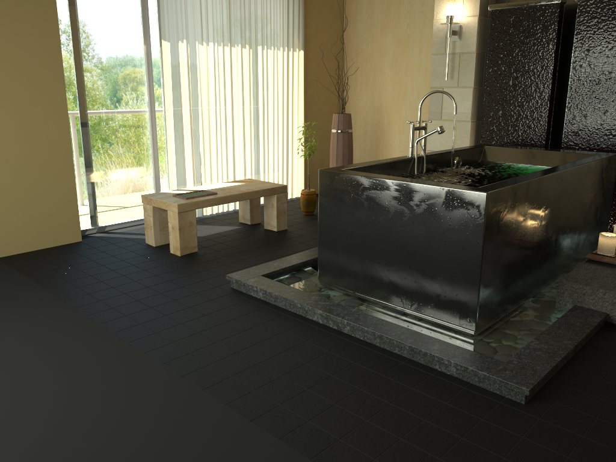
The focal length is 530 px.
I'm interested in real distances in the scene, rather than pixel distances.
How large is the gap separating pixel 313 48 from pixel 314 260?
3.13 meters

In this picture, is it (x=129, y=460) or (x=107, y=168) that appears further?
(x=107, y=168)

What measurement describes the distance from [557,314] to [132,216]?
3599mm

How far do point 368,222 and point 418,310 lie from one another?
0.55m

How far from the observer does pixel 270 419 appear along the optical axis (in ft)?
6.63

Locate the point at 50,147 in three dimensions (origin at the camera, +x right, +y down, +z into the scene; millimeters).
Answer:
(-1978, -577, 4093)

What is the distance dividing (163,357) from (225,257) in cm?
153

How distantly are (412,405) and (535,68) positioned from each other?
3.51 m

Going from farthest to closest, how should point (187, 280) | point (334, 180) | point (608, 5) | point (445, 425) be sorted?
point (608, 5) → point (187, 280) → point (334, 180) → point (445, 425)

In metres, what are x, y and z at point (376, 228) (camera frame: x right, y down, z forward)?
(0.38, 0.03, 2.96)

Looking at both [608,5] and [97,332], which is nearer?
[97,332]

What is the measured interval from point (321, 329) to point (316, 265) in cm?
101

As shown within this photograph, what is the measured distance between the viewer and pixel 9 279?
11.5 feet

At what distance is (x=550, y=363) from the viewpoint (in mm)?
2276

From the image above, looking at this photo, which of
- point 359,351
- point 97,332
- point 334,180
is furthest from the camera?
point 334,180

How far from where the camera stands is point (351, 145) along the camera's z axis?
17.9ft

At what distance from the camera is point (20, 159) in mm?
3958

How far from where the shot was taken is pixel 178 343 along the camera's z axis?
2623mm

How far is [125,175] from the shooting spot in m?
4.76

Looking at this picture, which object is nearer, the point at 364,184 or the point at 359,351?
the point at 359,351

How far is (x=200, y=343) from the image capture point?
2.63 meters

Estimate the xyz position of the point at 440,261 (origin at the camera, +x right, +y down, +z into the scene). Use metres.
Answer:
(0.67, 0.20, 2.71)

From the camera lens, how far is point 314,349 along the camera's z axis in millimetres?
2561
